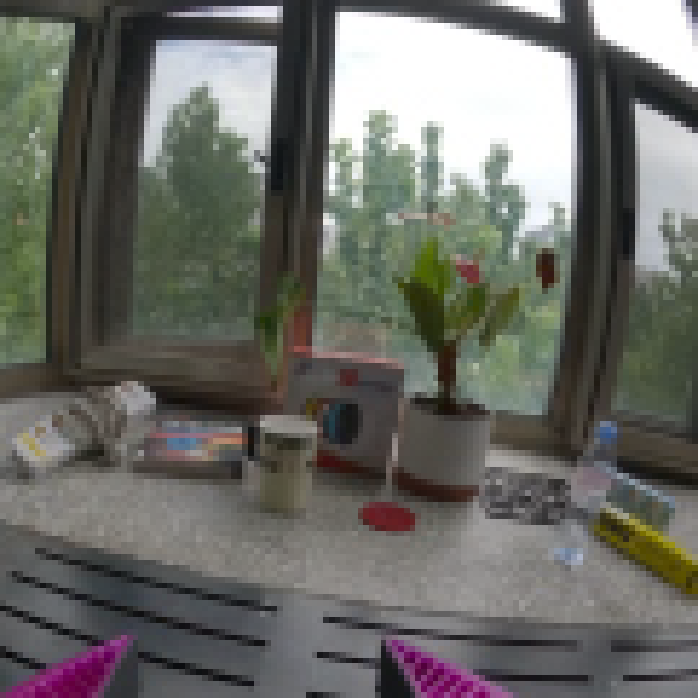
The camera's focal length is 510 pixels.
[INFO] the grey stone windowsill located at (20, 504) z distance from camera (centimeters): 60.8
[INFO] depth of the small red cup located at (389, 510) (centimeters): 78.0
[INFO] closer to camera (the potted plant located at (447, 412) vs the white cup located at (285, 458)): white cup
[INFO] relative depth the spot at (395, 222) wrt the spot at (268, 579) (centimeters): 65.6
[INFO] range to the spot at (147, 239) (centimeters): 121.0
[INFO] the spot at (124, 147) depth estimate (centimeters): 117.2
[INFO] depth reading for the spot at (164, 308) (centimeters): 123.6
[INFO] shallower of the spot at (164, 239) and the spot at (222, 637): spot at (222, 637)
